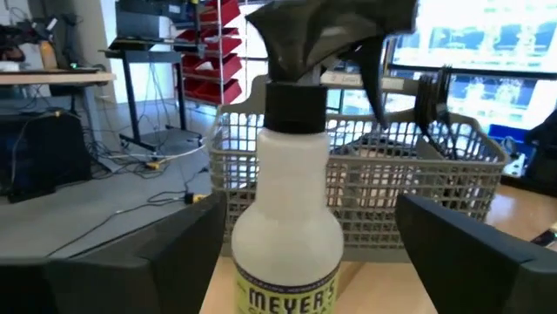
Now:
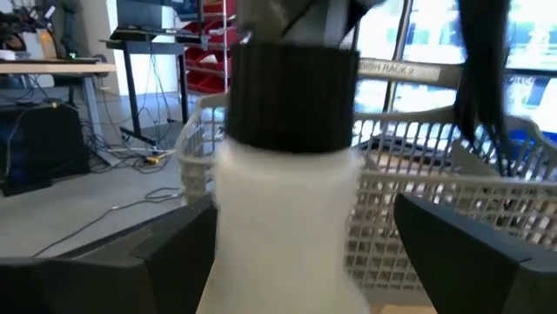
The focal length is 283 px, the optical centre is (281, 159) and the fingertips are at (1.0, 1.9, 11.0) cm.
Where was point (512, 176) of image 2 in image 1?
[456, 160]
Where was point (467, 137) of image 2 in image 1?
[424, 131]
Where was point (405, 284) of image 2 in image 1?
[381, 245]
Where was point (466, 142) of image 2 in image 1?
[426, 137]
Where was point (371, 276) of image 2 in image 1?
[354, 238]
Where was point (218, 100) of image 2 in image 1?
[234, 109]
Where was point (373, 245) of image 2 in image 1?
[355, 214]
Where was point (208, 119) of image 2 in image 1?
[225, 123]
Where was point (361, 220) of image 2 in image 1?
[346, 194]
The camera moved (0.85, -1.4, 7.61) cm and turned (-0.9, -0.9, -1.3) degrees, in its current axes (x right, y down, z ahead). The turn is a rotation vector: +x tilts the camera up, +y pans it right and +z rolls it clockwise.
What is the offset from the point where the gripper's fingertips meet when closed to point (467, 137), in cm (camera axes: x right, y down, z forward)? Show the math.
Match in image 1: (424, 131)
Lens distortion: small
Without the rotation = (424, 131) rotated by (0.9, 0.9, 1.3) degrees = (431, 130)
Shift in x = 431 − 467 = -36 px
Pixels from centre = 431 − 281 = 150 px
Depth = (focal length × move right − pixels from centre × move ahead) / shift = (283 × 0.85 − 150 × 7.61) / (-36) = (240.55 − 1141.5) / (-36) = -900.95 / (-36) = 25.0 cm
Right of the camera ≈ 16.7 cm
Down from the camera ≈ -2.0 cm
From the fingertips = (right, down, depth) − fingertips = (16.7, -2.0, 25.0) − (1.0, 1.9, 11.0) = (15.7, -3.9, 14.0) cm
Would the fingertips close on that exact spot? no
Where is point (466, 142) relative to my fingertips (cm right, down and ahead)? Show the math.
Match in image 1: (426, 137)
Lens distortion: small
Without the rotation = (426, 137) rotated by (0.9, 0.9, 1.3) degrees = (432, 136)
Shift in x = 432 − 466 = -34 px
Pixels from centre = 432 − 281 = 151 px
Depth = (focal length × move right − pixels from centre × move ahead) / shift = (283 × 0.85 − 151 × 7.61) / (-34) = (240.55 − 1149.11) / (-34) = -908.56 / (-34) = 26.7 cm
Right of the camera ≈ 17.8 cm
Down from the camera ≈ -1.6 cm
From the fingertips = (right, down, depth) − fingertips = (17.8, -1.6, 26.7) − (1.0, 1.9, 11.0) = (16.8, -3.5, 15.7) cm
Would the fingertips close on that exact spot? no
